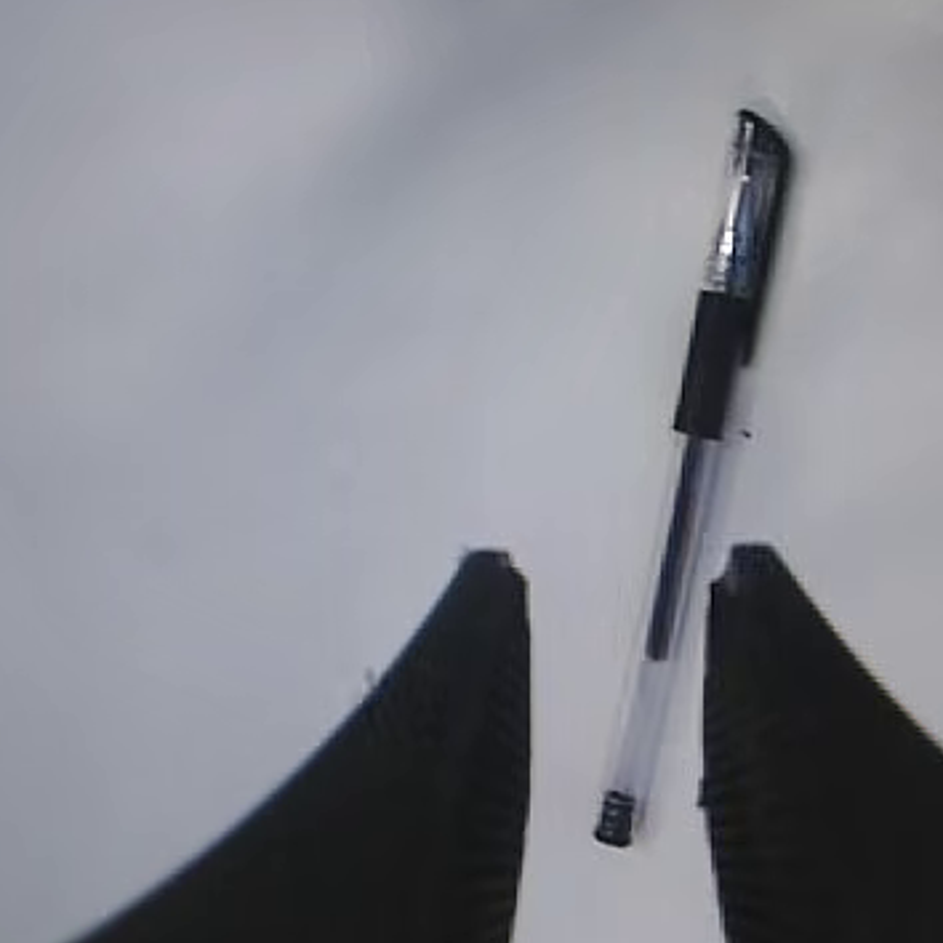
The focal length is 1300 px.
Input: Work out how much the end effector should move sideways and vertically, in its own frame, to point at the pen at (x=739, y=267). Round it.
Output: Right: 3 cm and down: 3 cm.
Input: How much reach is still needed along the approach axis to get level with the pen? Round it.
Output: 15 cm.
